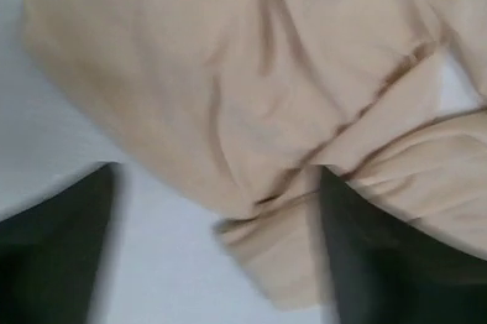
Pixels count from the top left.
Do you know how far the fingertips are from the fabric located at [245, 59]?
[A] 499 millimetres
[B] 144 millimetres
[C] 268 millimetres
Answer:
[B] 144 millimetres
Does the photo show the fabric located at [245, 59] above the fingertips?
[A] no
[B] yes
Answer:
[B] yes
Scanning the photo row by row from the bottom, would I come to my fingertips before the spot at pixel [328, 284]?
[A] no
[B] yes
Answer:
[A] no
